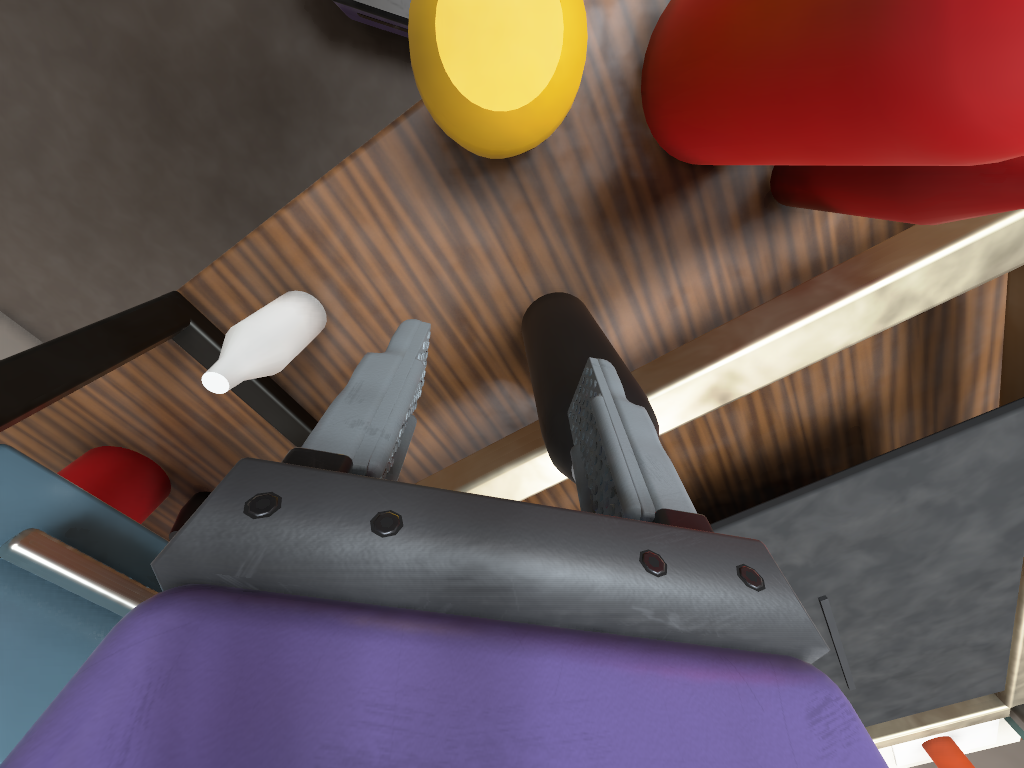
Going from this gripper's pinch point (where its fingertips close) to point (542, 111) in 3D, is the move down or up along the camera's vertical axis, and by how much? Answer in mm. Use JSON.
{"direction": "up", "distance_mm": 129}

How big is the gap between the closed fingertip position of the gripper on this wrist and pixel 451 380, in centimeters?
25.4

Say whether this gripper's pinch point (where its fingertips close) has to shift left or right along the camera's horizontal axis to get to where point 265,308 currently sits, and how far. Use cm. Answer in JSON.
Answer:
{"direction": "left", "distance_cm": 19.1}

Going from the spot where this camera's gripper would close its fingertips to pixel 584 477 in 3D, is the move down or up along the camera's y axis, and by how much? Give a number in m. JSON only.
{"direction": "down", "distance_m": 0.036}

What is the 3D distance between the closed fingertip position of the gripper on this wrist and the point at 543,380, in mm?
99

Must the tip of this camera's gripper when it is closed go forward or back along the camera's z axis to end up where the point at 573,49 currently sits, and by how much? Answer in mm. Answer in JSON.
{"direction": "forward", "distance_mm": 26}

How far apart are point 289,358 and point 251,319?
3.7 cm

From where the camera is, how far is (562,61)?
6.95 inches

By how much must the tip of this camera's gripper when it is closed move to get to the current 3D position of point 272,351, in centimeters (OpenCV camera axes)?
(-16.9, -1.8, 12.5)

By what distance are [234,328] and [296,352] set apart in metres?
0.044

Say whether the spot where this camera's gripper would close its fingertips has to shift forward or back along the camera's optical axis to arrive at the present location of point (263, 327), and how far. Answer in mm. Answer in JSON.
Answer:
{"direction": "forward", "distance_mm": 125}

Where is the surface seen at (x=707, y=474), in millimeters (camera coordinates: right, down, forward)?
(245, 114, 485)

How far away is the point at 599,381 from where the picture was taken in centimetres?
13.4

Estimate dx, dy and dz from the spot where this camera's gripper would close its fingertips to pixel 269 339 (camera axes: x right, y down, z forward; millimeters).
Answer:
(-171, -27, 124)

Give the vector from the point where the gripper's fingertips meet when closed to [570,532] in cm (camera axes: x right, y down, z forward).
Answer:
(1.3, 3.0, -8.9)

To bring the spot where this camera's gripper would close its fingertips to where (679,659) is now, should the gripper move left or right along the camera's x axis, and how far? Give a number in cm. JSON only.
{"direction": "right", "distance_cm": 2.5}

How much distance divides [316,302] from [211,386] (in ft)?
0.419

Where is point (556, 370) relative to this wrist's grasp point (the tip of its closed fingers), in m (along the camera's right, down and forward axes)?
(0.031, -0.003, 0.088)

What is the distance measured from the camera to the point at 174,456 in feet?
1.410

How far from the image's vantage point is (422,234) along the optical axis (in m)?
0.329
